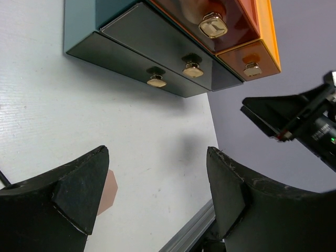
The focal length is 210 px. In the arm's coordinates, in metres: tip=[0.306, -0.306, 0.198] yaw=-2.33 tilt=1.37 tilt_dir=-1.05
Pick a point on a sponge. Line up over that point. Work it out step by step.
Sponge: pixel (107, 191)
Going straight down, the gripper lands at: (40, 170)
Error right in the image ≈ 0.083 m
Error up in the image ≈ -0.023 m
Image right, in the arm's axes = (cos(yaw), sin(yaw)) = (cos(-2.33), sin(-2.33)) = (-0.688, -0.725)
Image up, in the arm's axes = (-sin(yaw), cos(yaw)) = (0.725, -0.688)
Move = error right × image right + error up × image up = 0.083 × (-0.688, -0.725) + (-0.023) × (0.725, -0.688) = (-0.074, -0.044) m
Target = tip + move = (0.306, -0.306) + (-0.074, -0.044) = (0.232, -0.350) m
Distance to move = √((-0.074)² + (-0.044)²) = 0.086 m
Lined up already (within 0.02 m)? 0.086 ≥ 0.02, so no
